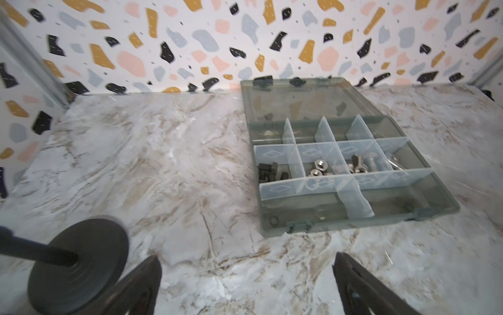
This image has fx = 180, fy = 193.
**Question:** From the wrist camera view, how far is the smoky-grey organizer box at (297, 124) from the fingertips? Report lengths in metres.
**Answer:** 0.307

